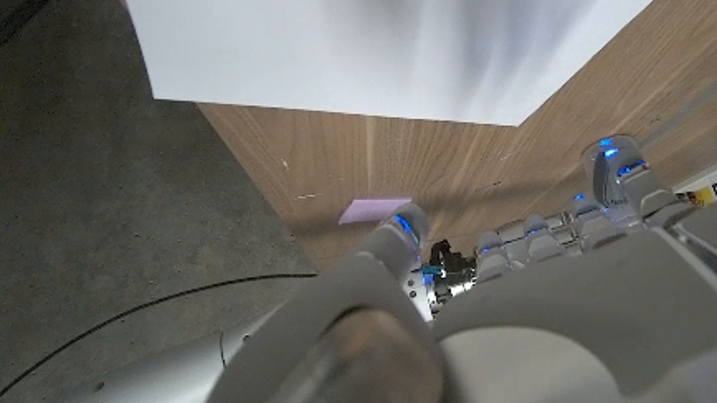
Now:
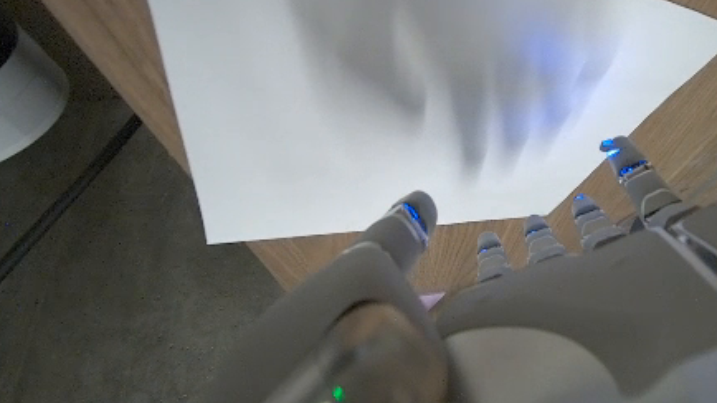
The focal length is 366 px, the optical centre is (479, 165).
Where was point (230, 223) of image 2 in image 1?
[179, 77]
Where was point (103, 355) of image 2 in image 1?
[64, 237]
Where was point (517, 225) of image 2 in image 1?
[488, 135]
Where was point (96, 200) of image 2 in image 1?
[47, 79]
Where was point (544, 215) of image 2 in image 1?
[517, 125]
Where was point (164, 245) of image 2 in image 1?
[125, 134]
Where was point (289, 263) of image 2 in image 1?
[249, 138]
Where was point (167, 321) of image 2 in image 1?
[131, 210]
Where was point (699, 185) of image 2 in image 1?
[670, 117]
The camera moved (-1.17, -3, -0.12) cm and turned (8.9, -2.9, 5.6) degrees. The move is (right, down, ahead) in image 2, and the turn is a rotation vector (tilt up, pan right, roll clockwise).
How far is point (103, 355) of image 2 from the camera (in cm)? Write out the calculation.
In image 1: (64, 237)
Lens distortion: small, but non-square pixels can throw off triangulation
Estimated depth: about 79.0 cm
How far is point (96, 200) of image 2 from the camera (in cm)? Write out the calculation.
In image 1: (47, 79)
Lens distortion: small, but non-square pixels can throw off triangulation
Estimated depth: about 91.4 cm
